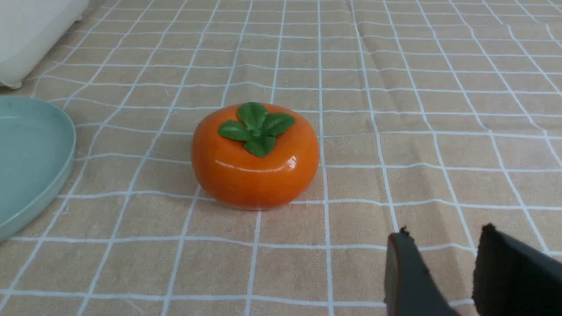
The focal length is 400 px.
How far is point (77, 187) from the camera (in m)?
0.308
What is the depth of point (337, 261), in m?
0.258
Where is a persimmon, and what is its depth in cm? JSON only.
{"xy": [255, 164], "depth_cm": 25.4}
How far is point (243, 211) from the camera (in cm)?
28.7
